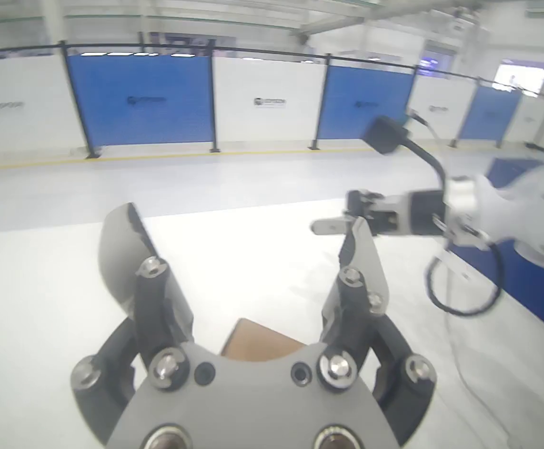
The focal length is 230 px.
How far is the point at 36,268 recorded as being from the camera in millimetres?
362

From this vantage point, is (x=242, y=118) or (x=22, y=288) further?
(x=242, y=118)

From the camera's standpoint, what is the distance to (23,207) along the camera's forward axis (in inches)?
64.75

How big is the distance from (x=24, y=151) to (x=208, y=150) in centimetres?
222.7

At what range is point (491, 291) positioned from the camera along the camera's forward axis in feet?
1.383

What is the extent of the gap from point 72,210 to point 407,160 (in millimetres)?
4101

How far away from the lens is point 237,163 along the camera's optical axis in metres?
2.777

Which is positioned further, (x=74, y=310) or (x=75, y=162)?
(x=75, y=162)

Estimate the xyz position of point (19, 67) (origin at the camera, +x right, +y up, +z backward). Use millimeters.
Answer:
(-2605, 1620, -1906)

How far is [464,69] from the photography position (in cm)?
504.1

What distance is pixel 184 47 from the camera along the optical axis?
2.326 meters

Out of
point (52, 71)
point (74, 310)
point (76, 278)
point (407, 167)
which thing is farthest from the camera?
point (407, 167)

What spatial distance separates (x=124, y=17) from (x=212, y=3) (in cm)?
141.6

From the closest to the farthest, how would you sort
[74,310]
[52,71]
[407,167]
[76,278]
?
[74,310] → [76,278] → [52,71] → [407,167]

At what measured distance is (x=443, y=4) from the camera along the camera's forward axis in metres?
4.388

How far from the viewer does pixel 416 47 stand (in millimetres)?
4614

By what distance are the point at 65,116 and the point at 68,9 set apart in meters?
1.885

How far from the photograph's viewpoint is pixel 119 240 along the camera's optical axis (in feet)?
0.298

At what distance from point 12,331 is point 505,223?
0.600 m

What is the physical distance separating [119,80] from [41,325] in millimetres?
2948

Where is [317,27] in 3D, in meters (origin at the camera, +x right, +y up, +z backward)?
(0.877, 3.738, -4.122)

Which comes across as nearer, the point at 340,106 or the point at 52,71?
the point at 52,71

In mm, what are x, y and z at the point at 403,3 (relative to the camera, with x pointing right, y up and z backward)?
(2706, 4485, -4281)
